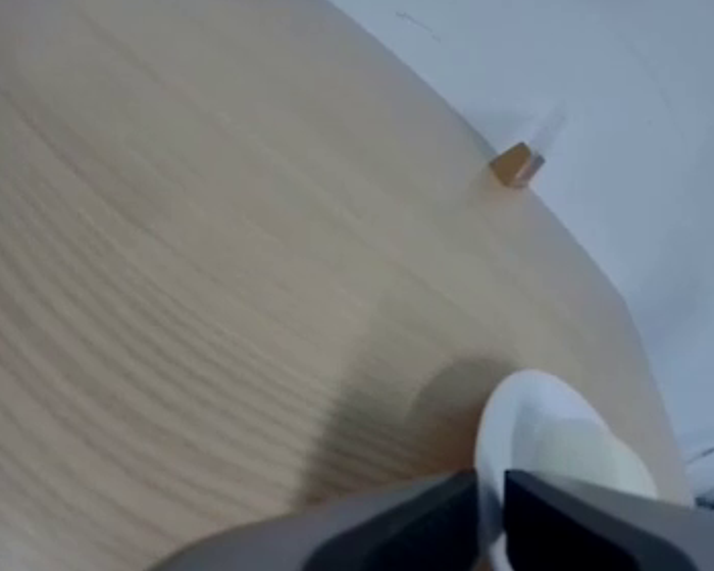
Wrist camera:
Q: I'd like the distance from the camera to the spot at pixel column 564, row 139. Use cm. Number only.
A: 42.9
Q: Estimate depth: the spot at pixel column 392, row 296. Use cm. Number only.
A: 15.8
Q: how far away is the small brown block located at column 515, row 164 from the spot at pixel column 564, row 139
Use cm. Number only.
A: 16.4
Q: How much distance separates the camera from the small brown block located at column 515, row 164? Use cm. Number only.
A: 37.8
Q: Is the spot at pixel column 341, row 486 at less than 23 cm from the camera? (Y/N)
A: Y
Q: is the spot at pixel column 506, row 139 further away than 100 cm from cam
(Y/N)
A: N
